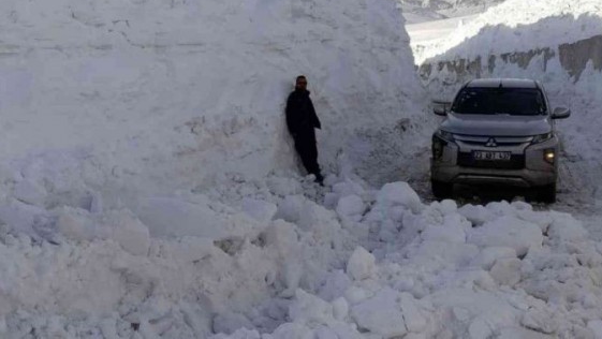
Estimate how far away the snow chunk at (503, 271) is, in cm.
604.7
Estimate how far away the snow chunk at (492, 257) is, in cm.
619.9
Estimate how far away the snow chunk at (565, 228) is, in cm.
708.2
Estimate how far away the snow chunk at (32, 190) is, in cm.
619.5
